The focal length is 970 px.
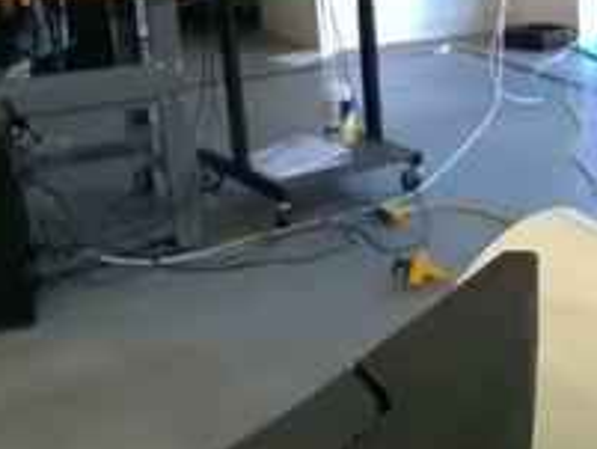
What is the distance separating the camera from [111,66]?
2.693 meters

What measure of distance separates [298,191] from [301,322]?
0.666 metres

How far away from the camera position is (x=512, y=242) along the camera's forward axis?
22.8 centimetres

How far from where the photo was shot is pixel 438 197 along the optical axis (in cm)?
291.3

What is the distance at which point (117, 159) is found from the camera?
3.205m

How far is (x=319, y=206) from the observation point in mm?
2972

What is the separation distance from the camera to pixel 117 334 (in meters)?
2.418

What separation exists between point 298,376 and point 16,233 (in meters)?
0.777

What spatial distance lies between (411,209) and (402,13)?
6.836 feet

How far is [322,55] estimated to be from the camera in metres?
4.379

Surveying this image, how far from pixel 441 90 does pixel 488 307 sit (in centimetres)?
409.4

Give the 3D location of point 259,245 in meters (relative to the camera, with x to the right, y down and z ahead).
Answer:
(-0.091, 0.054, 2.801)

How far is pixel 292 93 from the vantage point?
379.7 cm

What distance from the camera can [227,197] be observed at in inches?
123.87

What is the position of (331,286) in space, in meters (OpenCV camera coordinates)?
(0.091, 0.155, 2.500)

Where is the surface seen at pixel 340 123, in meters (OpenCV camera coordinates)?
(0.142, -0.332, 3.239)
